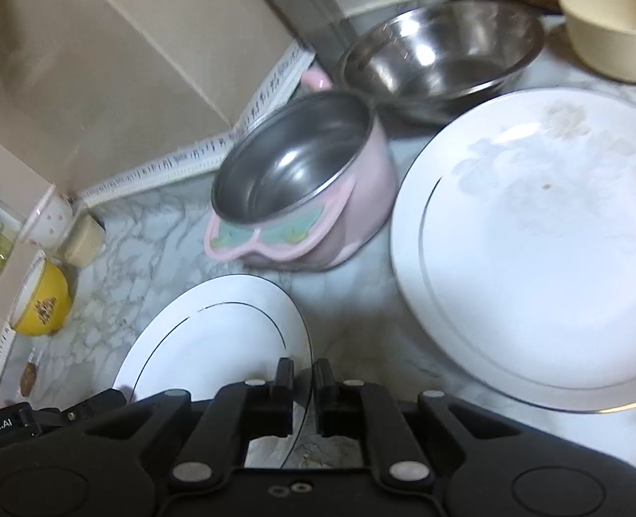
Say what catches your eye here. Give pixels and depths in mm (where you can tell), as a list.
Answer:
- cream cup (616,37)
- plain steel bowl (443,59): 317 mm

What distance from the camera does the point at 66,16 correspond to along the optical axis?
0.641 feet

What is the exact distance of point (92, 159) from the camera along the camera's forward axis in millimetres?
413

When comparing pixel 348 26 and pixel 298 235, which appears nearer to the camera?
pixel 298 235

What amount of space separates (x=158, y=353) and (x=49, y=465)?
0.16 m

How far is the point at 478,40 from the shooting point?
0.944 ft

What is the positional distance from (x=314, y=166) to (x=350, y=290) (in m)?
0.10

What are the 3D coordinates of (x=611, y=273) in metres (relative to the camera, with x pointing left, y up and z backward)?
(-0.152, -0.005, -0.145)

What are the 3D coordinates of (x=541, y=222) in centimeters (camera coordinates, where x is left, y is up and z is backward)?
(-12.7, 2.2, -18.1)

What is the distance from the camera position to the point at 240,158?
27.0 centimetres

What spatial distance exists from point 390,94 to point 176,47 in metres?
0.19

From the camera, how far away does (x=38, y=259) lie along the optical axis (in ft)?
1.71

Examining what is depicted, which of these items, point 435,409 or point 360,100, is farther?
point 360,100

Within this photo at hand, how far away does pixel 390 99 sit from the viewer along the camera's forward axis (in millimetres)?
243

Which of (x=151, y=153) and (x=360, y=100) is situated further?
(x=151, y=153)

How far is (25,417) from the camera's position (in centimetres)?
12.1

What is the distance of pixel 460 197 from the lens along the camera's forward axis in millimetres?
210

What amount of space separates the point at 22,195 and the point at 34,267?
137 mm
